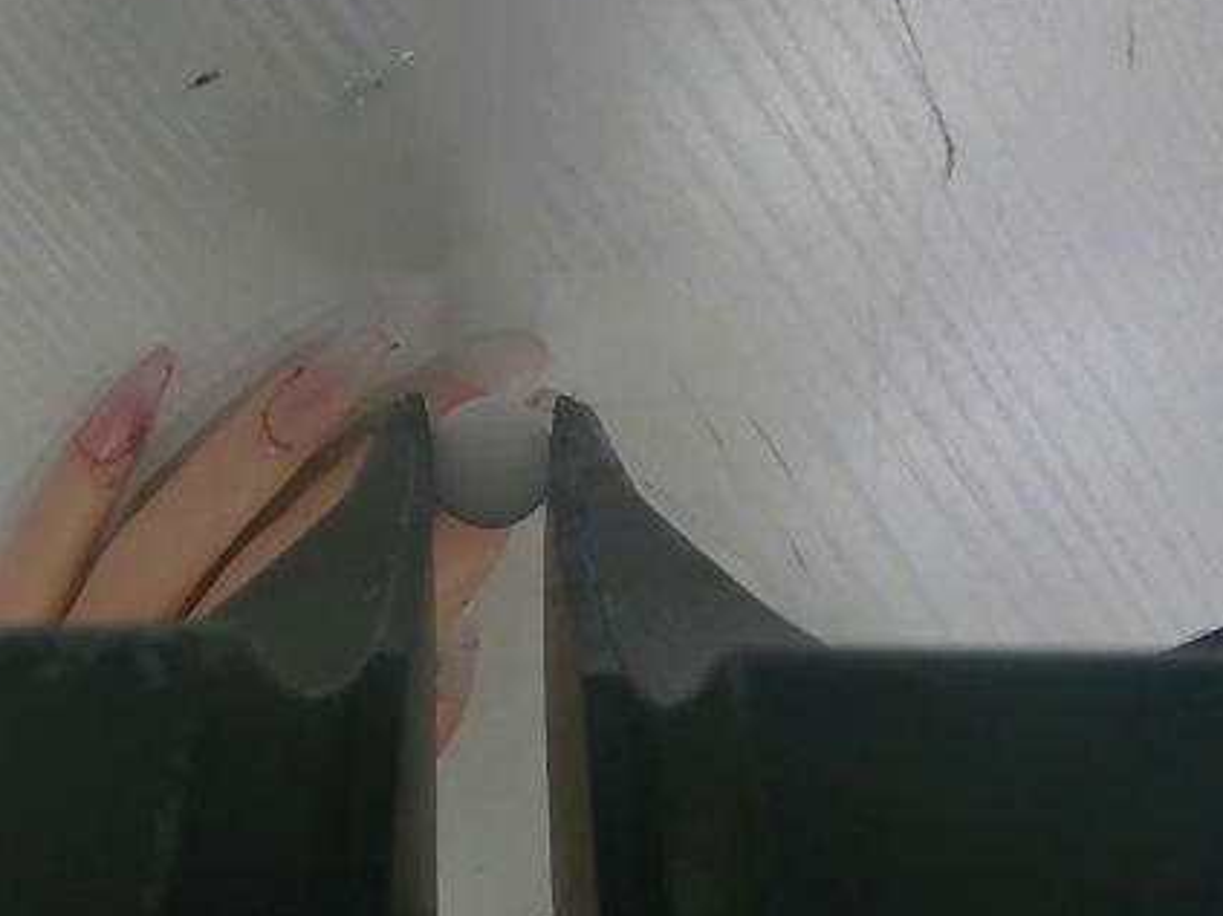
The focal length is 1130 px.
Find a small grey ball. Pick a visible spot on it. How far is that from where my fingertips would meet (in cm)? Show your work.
Where the fingertips would meet: at (499, 426), depth ~ 14.9 cm
Small grey ball: at (490, 443), depth ~ 13.6 cm
Ahead = object depth - fingertip depth = 13.6 - 14.9 = -1.3 cm
Right of the fingertips ~ -0.1 cm
Down from the fingertips ~ 0.1 cm
Straight-line distance = sqrt(ahead**2 + right**2 + down**2) = sqrt((-1.3)**2 + (-0.1)**2 + 0.1**2) = 1.3 cm
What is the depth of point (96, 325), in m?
0.176
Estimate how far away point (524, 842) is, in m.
0.229
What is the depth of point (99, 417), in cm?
17.9
